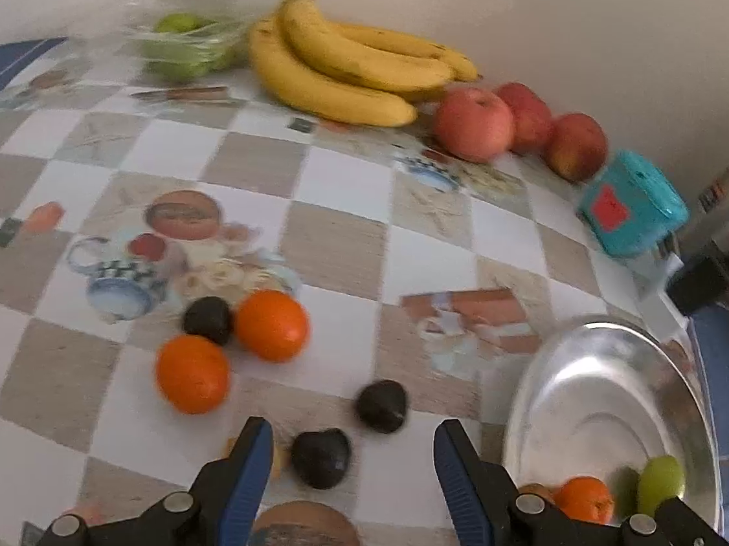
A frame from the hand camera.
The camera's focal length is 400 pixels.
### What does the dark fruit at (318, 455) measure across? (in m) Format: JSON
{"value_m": 0.026}

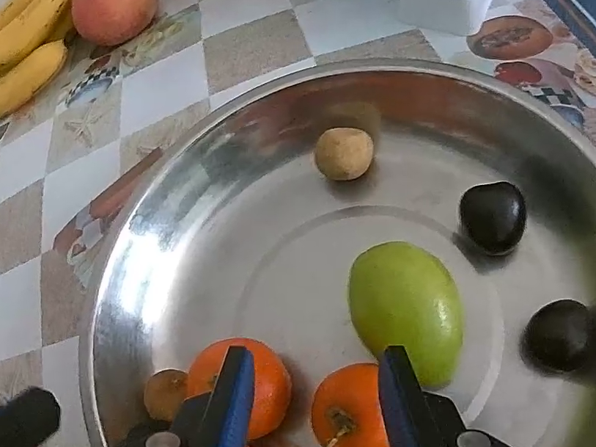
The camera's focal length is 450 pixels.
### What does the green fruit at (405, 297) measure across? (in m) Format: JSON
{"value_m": 0.046}

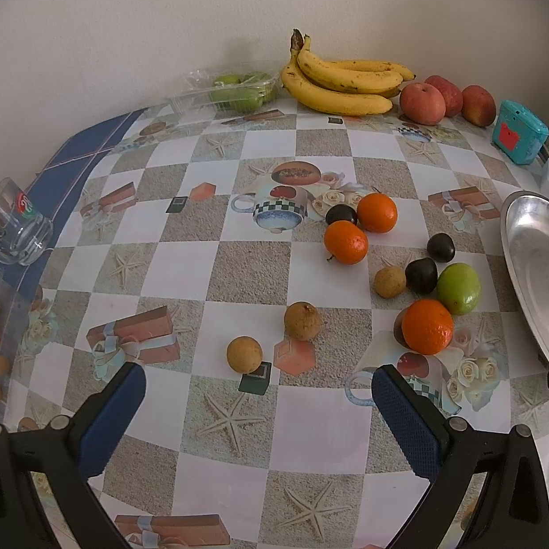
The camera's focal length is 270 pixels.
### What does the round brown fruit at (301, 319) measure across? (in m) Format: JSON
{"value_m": 0.026}

